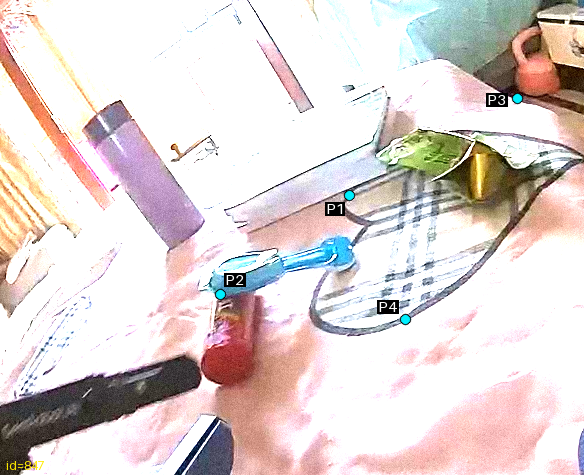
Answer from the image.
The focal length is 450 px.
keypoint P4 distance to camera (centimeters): 21.6
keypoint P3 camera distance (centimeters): 145.0
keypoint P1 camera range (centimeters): 36.8
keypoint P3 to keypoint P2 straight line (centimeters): 155.2
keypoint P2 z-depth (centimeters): 28.9
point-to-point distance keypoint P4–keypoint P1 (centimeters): 17.0
